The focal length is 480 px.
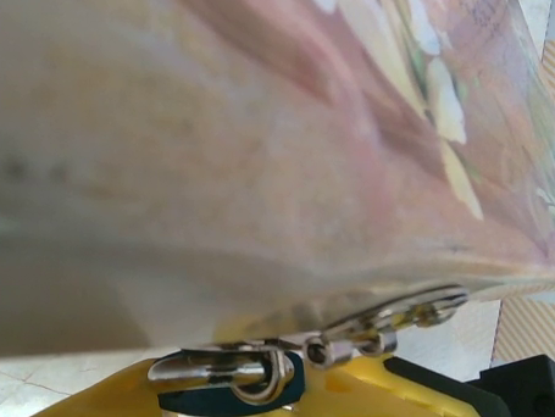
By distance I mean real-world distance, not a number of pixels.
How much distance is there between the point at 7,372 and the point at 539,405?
17.1 cm

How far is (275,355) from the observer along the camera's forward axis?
2.98 inches

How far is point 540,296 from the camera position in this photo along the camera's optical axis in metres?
0.652

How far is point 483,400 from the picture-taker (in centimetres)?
13.8

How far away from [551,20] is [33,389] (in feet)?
2.534

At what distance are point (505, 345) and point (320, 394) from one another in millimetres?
678

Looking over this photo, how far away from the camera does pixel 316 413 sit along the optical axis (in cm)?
7.1

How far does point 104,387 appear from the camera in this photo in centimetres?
7.6

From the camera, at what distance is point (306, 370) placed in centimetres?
8.6

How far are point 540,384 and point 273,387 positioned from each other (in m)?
0.118

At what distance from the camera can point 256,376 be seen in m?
0.073

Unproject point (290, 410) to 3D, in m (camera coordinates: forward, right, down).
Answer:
(0.075, 0.002, 0.032)

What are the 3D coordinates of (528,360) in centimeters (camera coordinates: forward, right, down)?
(16.3, 8.1, 4.9)

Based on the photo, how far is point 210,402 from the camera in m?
0.074
